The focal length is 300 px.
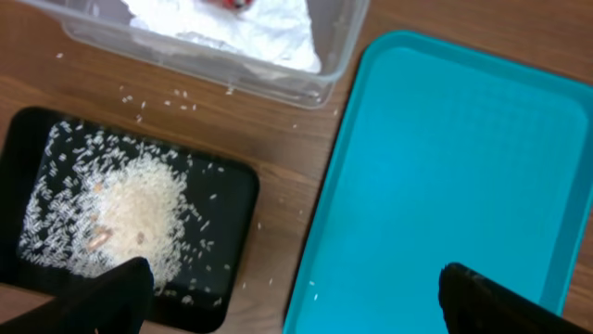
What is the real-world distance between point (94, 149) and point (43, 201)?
0.09 meters

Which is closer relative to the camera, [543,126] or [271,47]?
[271,47]

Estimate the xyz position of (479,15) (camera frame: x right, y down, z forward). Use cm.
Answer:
(22.4, -18.8, 36.8)

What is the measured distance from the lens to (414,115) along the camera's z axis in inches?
14.18

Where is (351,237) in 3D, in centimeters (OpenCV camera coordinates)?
(6.3, 8.2, 35.5)

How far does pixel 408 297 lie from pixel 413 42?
0.993 feet

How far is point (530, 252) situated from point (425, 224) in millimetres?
133

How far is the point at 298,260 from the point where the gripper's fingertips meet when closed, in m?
0.27

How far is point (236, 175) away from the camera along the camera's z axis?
352mm

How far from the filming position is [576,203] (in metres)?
0.35

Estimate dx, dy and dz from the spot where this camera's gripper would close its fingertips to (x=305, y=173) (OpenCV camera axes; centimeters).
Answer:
(0.9, -2.7, 26.2)

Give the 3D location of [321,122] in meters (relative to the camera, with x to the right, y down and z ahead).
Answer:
(0.027, -0.054, 0.359)

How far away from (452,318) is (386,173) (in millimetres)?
279

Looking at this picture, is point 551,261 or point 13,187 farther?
point 551,261

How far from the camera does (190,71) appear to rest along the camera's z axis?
1.157 ft

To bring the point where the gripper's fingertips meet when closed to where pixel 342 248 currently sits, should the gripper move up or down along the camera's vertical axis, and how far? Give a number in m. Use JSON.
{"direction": "down", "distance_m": 0.061}

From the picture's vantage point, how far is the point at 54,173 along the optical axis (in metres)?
0.35

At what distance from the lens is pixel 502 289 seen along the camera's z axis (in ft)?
0.24

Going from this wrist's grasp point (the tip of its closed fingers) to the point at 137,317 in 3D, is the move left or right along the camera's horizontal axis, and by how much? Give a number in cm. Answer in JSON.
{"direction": "left", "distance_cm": 4.6}

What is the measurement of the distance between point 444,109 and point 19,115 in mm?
470

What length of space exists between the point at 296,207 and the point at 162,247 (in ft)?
0.53

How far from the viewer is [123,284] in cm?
8.0

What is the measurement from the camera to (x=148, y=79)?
35.5cm

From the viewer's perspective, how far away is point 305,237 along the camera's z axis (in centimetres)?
35.6
